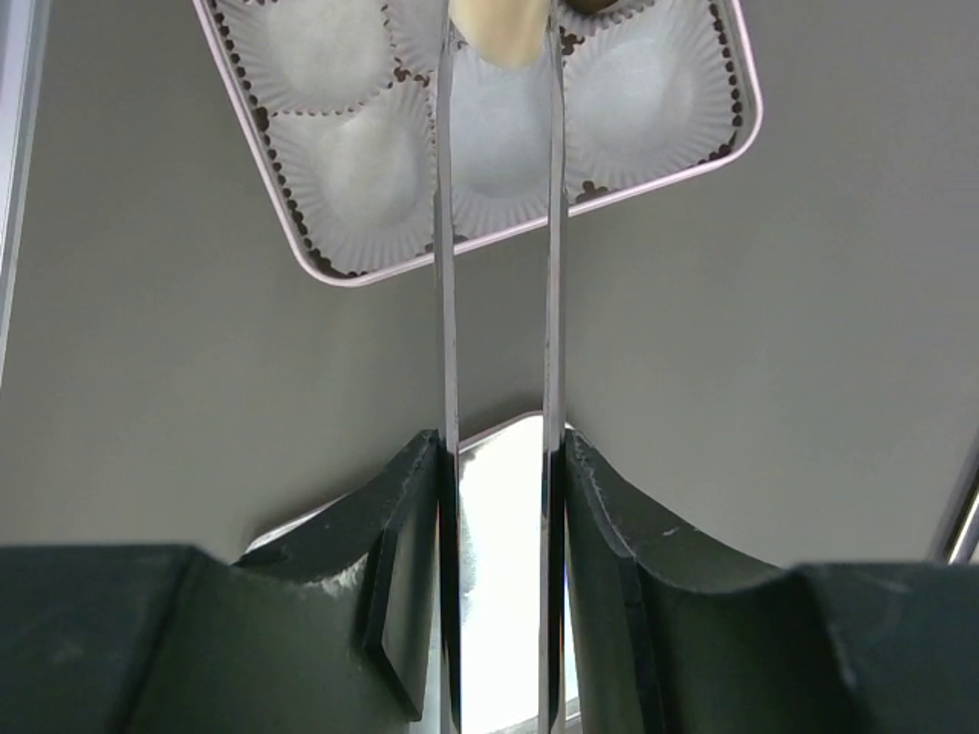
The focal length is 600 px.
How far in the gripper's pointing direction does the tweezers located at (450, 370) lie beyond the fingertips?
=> The forward distance from the fingertips along the gripper's pointing direction to the tweezers located at (450, 370) is 0.106 metres.
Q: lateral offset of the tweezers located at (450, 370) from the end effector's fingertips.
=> The TCP must translate sideways to align with the tweezers located at (450, 370), by 0.025 metres left.
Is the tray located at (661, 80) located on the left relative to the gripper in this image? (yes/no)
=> no
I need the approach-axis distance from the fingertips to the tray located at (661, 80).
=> Along where the gripper points, the separation between its tips and the tray located at (661, 80) is 0.167 metres.
